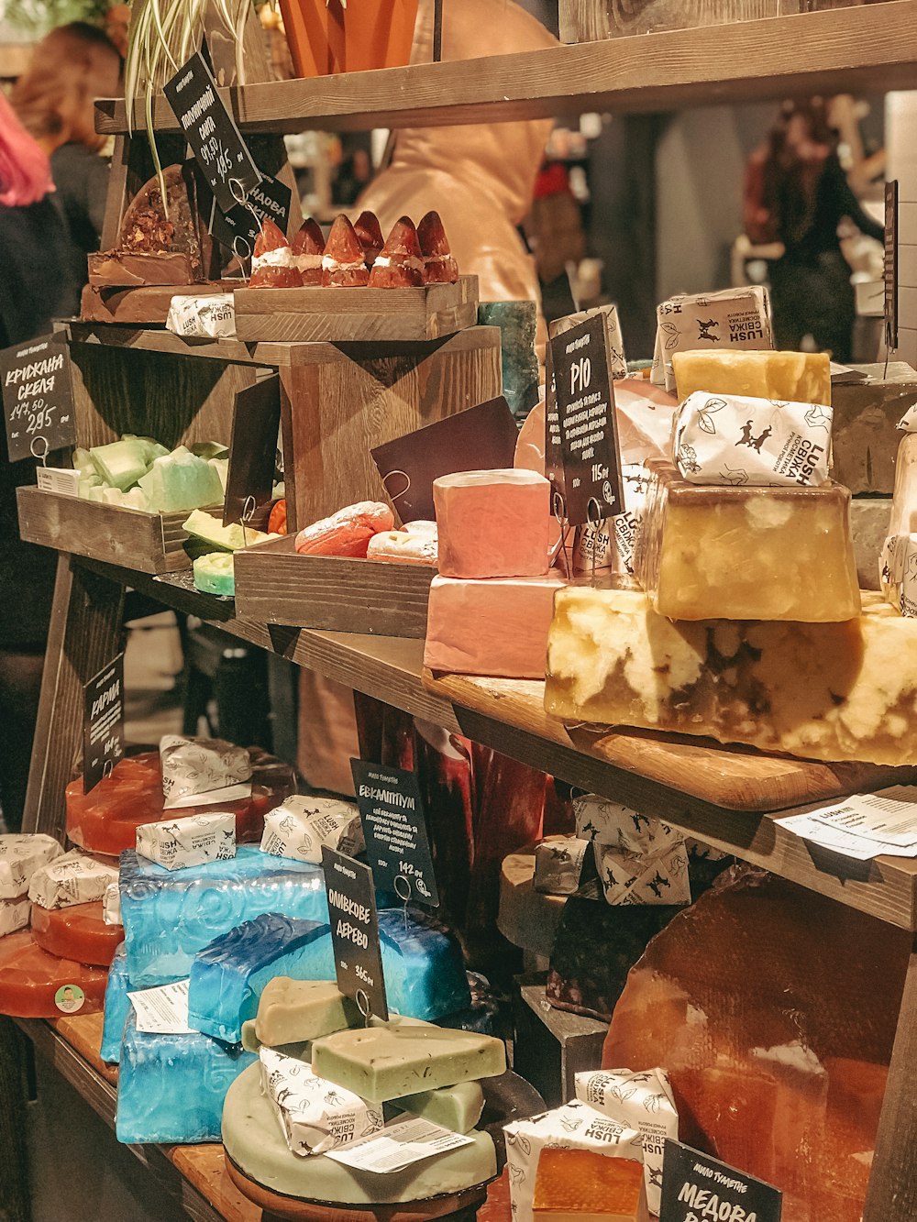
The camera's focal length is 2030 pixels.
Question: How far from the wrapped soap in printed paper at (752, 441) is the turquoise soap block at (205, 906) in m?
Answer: About 0.88 m.

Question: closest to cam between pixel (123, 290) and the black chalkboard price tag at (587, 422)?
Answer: The black chalkboard price tag at (587, 422).

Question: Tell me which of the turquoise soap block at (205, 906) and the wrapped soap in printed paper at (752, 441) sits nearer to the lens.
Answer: The wrapped soap in printed paper.

